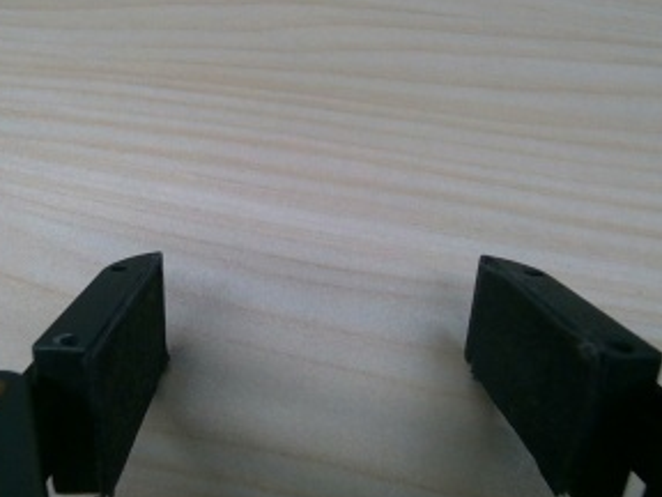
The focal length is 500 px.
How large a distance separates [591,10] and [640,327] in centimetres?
11.7

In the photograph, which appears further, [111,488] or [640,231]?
[640,231]

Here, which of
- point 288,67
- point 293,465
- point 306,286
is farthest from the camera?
point 288,67

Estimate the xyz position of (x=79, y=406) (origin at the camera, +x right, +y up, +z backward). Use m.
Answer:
(-0.032, -0.020, -0.059)

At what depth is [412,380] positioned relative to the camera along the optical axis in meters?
0.106

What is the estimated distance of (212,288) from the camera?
0.366ft

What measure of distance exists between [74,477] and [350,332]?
2.45 inches

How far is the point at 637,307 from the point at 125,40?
6.26 inches

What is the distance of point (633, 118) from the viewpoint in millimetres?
154

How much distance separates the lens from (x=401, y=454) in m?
0.098

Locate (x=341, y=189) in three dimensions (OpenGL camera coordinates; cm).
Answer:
(0.2, 1.5, -13.0)

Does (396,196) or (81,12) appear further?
(81,12)

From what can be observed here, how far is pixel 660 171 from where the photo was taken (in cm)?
14.3

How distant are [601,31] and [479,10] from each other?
3.9 cm

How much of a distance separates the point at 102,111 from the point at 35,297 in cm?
5.9

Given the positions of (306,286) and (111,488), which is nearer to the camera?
(111,488)

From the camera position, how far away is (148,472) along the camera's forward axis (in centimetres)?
9.0

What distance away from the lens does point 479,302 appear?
0.090 m

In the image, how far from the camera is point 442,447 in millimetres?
100

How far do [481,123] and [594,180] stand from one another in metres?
0.032

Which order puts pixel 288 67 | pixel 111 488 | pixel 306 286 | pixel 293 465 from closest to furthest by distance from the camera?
1. pixel 111 488
2. pixel 293 465
3. pixel 306 286
4. pixel 288 67

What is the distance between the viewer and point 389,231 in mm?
124

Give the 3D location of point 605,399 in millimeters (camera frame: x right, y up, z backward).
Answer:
(34, -19, -66)
